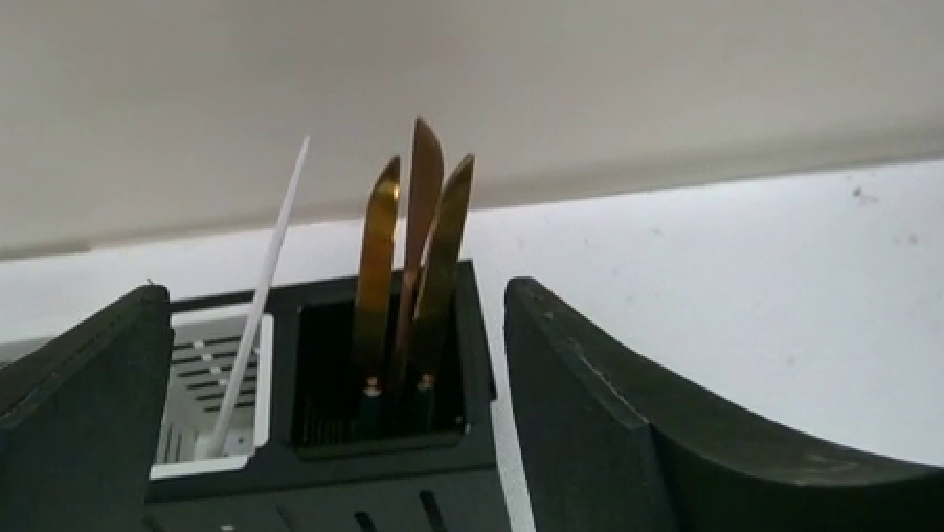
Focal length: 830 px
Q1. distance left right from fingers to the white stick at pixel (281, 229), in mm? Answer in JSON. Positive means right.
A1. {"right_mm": -33}

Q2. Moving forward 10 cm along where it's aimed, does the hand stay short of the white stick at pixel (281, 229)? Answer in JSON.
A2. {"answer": true}

